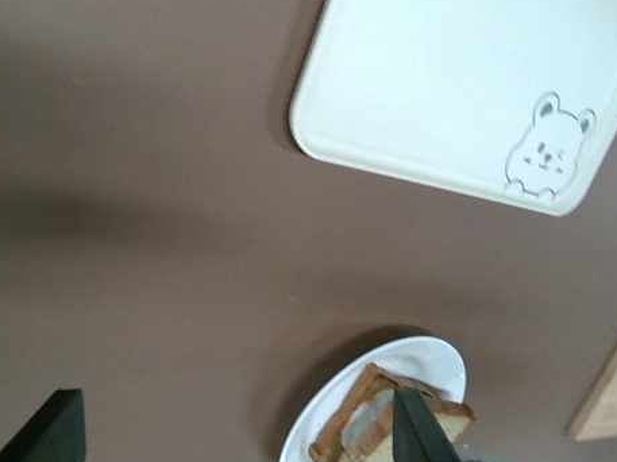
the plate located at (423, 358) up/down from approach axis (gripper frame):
Down 12.4 centimeters.
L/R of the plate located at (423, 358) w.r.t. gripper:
Right.
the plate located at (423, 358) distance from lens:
51.9 centimeters.
